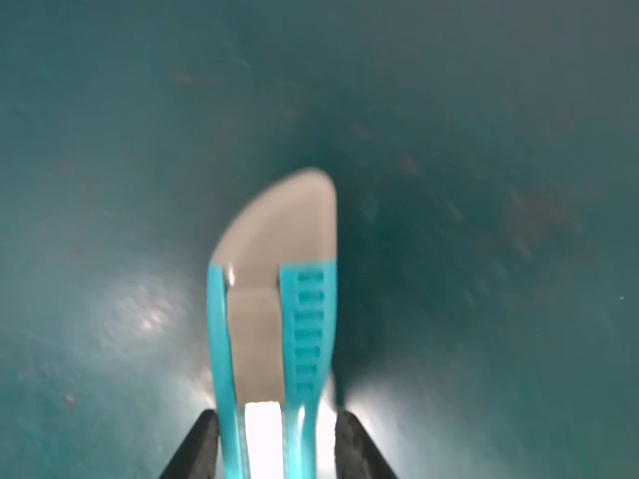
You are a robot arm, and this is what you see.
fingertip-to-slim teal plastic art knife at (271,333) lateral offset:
0.2 centimeters to the left
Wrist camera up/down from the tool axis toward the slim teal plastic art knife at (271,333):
up
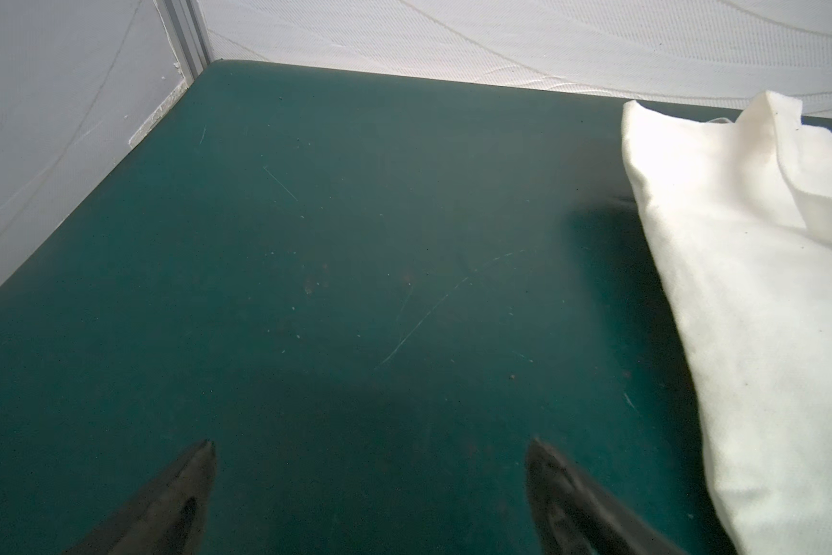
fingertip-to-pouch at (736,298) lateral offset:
17.2 centimeters to the right
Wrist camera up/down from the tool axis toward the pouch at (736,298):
up
